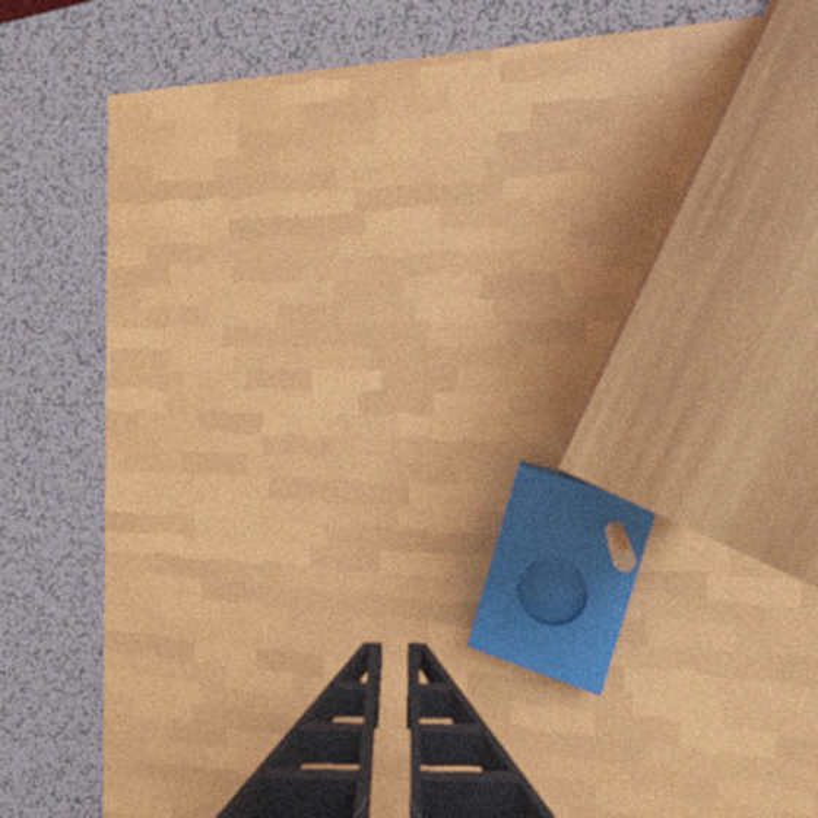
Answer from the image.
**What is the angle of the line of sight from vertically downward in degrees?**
14°.

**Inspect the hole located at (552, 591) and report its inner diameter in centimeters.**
2.2 cm.

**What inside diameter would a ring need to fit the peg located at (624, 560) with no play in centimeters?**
0.5 cm.

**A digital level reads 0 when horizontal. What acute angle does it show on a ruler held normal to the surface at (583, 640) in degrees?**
90°.

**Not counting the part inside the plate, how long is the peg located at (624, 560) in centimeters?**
3.9 cm.

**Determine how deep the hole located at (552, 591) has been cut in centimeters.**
0.5 cm.

